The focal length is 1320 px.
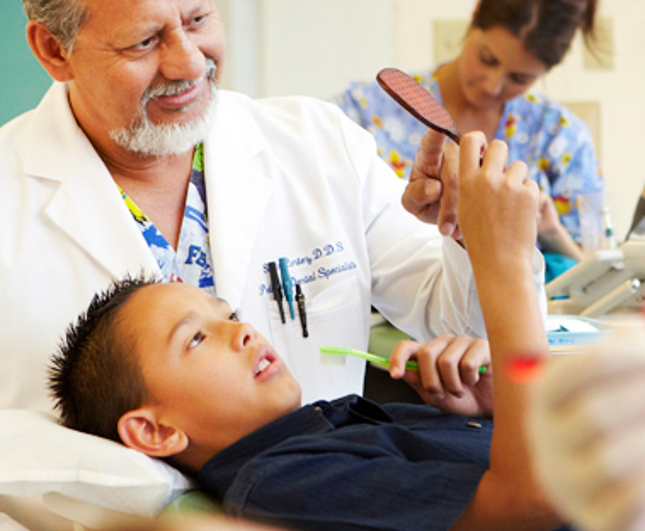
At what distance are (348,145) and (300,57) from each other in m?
3.66

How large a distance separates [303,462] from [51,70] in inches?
32.2

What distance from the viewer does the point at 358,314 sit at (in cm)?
188

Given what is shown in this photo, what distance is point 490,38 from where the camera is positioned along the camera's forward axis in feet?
9.26

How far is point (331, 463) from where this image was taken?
1.34 metres

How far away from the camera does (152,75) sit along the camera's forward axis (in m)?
1.78

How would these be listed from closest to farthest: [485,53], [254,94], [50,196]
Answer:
[50,196] → [485,53] → [254,94]

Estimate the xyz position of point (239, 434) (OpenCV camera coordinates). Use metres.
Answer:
(-0.09, 0.19, 1.51)

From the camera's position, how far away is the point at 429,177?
1.76 m

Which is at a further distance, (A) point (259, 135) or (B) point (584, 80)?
(B) point (584, 80)

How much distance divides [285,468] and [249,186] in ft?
2.03

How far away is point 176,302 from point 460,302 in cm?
45

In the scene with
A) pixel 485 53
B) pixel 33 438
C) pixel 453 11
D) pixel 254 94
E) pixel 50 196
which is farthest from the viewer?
pixel 254 94

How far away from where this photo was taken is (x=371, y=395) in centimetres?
186

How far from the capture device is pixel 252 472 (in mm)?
1353

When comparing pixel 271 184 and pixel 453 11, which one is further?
pixel 453 11

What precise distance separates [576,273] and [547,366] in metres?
1.44

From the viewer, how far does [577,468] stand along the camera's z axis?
578 mm

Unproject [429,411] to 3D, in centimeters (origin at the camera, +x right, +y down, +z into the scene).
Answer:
(13, 18, 162)

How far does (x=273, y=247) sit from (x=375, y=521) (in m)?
0.66

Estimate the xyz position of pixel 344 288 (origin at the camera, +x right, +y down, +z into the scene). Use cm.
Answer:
(3, 3, 186)

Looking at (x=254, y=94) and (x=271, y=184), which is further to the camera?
(x=254, y=94)

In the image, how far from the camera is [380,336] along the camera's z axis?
200 cm
